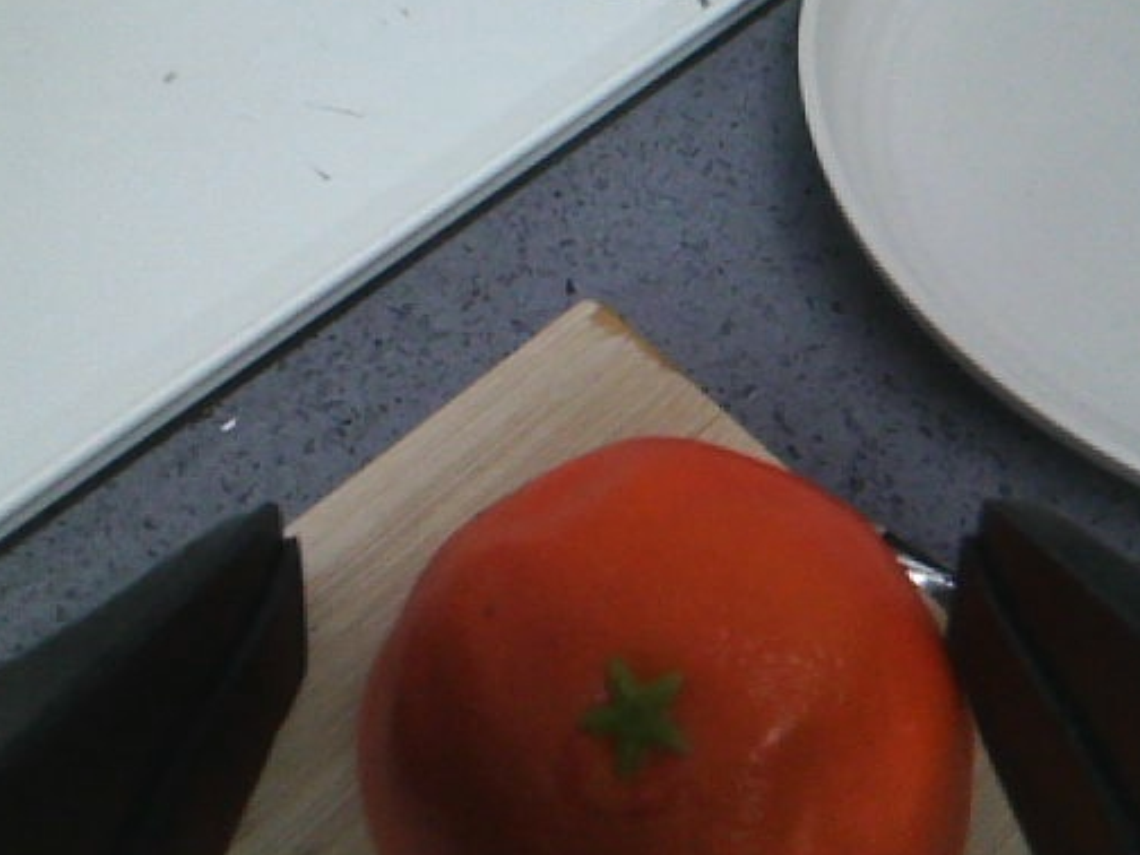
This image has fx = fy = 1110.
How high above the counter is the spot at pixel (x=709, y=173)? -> Approx. 0.0 centimeters.
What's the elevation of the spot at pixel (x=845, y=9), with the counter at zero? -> Approx. 1.7 centimeters.
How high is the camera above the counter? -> Approx. 18.0 centimeters.
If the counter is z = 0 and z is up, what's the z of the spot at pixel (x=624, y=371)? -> Approx. 1.6 centimeters.
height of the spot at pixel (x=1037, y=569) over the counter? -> Approx. 8.5 centimeters.
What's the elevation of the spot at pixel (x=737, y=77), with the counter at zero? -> Approx. 0.0 centimeters.
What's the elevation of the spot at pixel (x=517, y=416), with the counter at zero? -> Approx. 1.5 centimeters.
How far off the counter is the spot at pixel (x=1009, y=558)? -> Approx. 8.0 centimeters.
